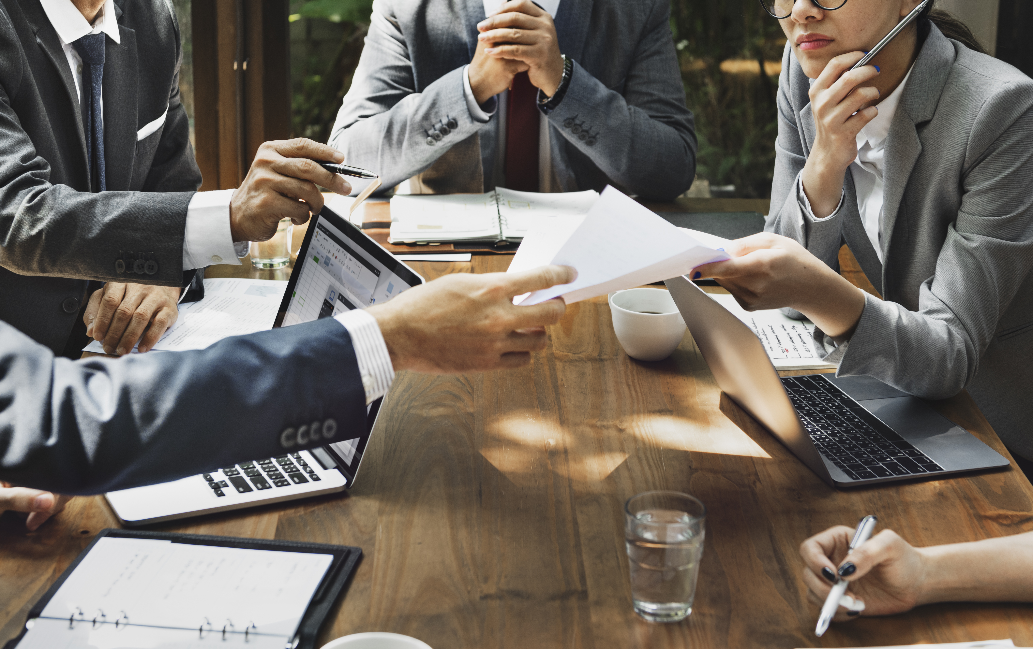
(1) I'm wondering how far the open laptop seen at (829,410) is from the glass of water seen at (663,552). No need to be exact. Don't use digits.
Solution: Seventeen inches.
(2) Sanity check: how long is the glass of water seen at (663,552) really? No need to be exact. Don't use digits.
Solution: Four inches.
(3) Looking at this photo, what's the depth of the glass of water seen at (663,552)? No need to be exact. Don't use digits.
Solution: Thirty-eight inches.
